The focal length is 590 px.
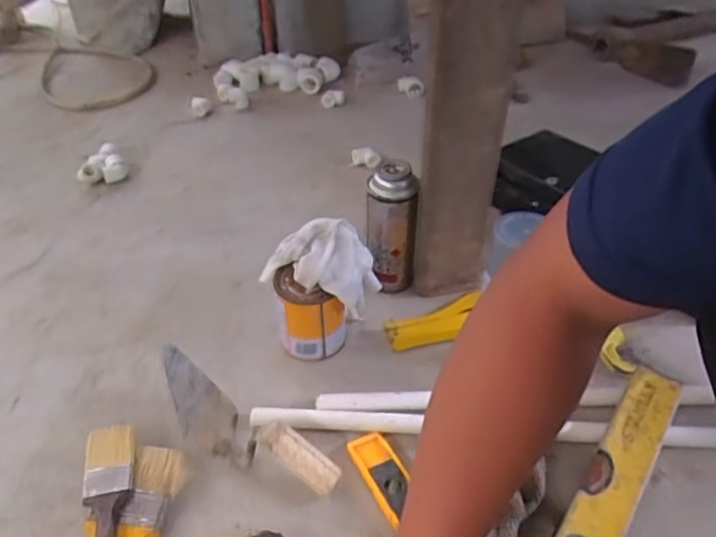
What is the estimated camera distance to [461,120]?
64.4cm

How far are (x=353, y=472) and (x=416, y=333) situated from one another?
7.79 inches

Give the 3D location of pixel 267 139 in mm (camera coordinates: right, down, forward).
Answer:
(-190, -272, 1226)

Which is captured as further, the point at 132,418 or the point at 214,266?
the point at 214,266

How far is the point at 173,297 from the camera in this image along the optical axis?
0.826 metres

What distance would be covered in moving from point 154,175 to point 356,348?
1.942 feet

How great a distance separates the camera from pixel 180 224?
0.954m

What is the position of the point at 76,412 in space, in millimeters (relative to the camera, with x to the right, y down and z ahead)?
(-331, 170, 673)

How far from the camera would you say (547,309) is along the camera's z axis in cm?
33.6

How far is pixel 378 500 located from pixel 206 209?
0.577 meters

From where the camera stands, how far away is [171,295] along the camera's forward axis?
83.0 centimetres

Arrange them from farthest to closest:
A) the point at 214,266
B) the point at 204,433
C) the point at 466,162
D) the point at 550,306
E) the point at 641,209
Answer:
the point at 214,266
the point at 466,162
the point at 204,433
the point at 550,306
the point at 641,209

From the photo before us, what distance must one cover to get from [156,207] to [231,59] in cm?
78.7

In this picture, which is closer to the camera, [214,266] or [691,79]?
[214,266]

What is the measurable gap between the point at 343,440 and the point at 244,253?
36.5 centimetres

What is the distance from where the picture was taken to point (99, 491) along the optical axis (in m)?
0.564

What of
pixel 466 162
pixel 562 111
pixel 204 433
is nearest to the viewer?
pixel 204 433

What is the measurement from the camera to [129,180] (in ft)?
3.727

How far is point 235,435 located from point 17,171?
2.851 feet

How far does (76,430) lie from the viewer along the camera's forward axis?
25.75 inches

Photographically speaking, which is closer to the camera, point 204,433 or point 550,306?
point 550,306

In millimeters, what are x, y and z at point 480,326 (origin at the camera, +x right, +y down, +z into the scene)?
(77, 37, 379)

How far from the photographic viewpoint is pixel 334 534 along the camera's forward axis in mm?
562
